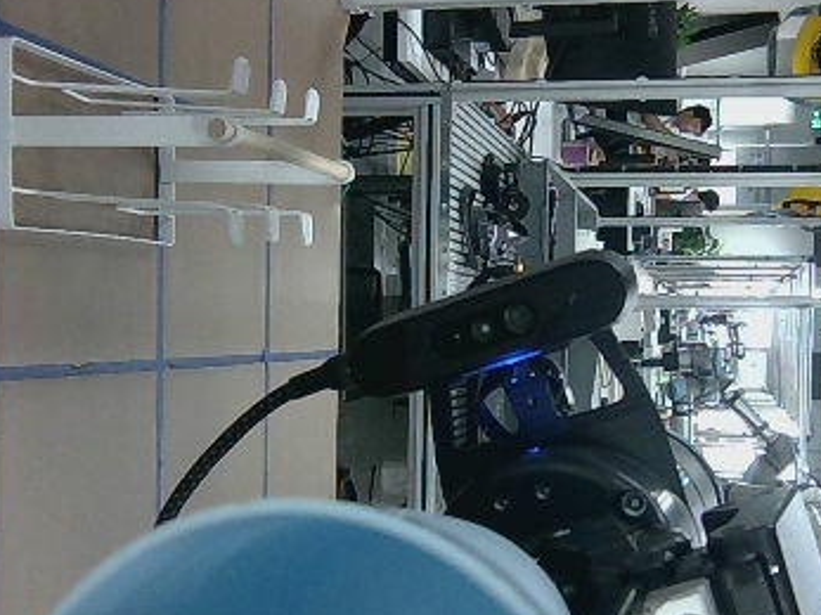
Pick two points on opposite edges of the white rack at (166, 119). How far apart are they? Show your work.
Actual size ≈ 13.8 cm
Opposite edges: (161, 244), (176, 89)
Size in the image = √((176 − 161)² + (244 − 89)²) = 156 px
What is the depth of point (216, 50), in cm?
107.0
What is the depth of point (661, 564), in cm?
23.1
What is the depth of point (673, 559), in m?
0.234
